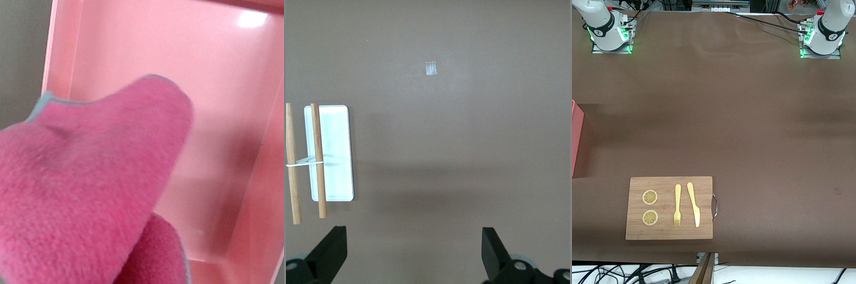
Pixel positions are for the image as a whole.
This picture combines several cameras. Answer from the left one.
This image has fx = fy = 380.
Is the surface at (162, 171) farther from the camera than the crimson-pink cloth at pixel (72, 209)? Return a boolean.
True
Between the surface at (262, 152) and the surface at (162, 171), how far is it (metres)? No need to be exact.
0.29
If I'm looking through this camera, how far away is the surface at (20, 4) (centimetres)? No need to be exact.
38
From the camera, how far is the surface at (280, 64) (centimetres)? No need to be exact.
40
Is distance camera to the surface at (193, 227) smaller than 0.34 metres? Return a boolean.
False
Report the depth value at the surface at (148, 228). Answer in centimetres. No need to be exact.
19
